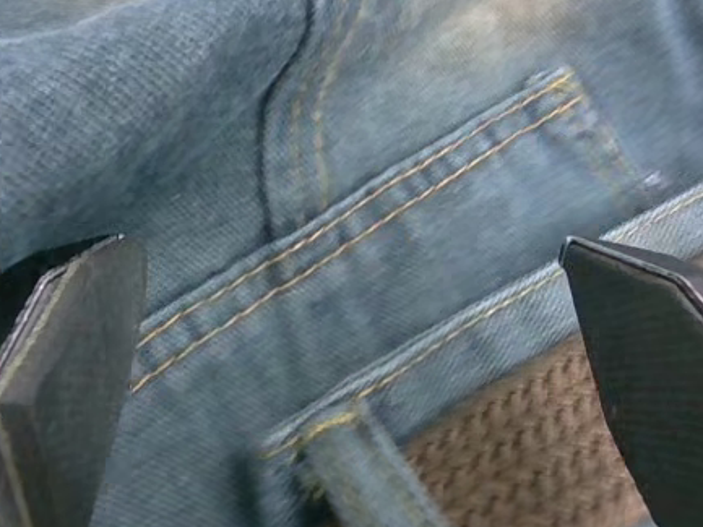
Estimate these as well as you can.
1. Need to know the nearer one: pixel (38, 209) or pixel (547, 430).
Pixel (38, 209).
2. Tell me if pixel (306, 471) is nearer to the camera than 60 millimeters. Answer yes or no.
No.
3. Is pixel (465, 279) farther from the camera than pixel (598, 119), or is it the other way around?
Pixel (598, 119).
4. Compare the depth of pixel (51, 232) and pixel (202, 247). Which is farther?
Pixel (202, 247).
5. So how far is pixel (306, 471) from pixel (38, 209)? Answer in millimetres.
About 60 millimeters.
